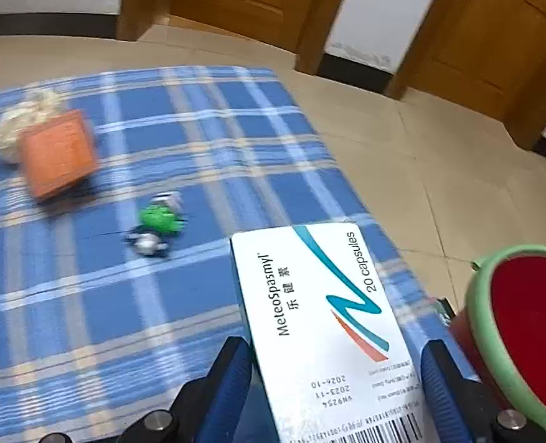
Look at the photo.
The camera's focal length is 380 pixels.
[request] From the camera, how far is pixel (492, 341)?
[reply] around 10.6 in
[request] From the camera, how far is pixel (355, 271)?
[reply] around 5.0 in
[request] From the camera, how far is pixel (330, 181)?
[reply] around 12.6 in
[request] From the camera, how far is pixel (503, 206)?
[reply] around 54.5 in
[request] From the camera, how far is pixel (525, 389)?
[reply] around 9.2 in
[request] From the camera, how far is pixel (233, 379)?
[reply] around 3.8 in
